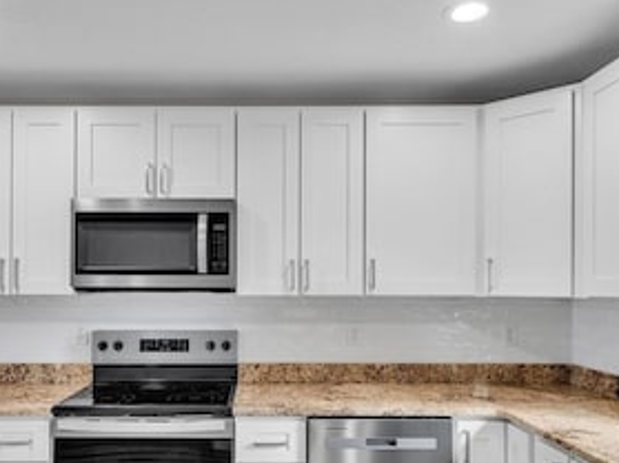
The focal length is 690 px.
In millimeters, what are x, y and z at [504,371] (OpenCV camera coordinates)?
(969, 705, 3504)

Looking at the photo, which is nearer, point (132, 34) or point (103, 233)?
point (132, 34)

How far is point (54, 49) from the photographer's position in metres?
2.74

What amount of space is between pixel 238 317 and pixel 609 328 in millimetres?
1722

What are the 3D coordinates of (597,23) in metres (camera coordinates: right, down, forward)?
(1.03, -0.74, 2.64)

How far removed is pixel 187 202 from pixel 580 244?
1649mm

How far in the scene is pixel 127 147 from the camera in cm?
314

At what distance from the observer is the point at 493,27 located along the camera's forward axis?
2647mm

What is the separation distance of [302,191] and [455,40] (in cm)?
91

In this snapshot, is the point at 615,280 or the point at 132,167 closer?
the point at 615,280

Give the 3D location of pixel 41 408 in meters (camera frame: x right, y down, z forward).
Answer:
(-1.10, 0.73, 2.72)

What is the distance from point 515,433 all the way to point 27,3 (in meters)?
2.39

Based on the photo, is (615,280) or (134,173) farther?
(134,173)

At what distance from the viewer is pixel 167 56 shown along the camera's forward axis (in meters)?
2.84

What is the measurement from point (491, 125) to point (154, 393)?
194cm

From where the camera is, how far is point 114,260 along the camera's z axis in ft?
10.0

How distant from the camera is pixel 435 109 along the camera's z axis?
3254 mm

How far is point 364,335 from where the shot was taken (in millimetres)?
3480

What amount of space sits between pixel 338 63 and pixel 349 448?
5.23 ft

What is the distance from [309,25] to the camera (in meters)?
2.57

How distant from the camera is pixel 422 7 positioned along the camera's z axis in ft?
8.03
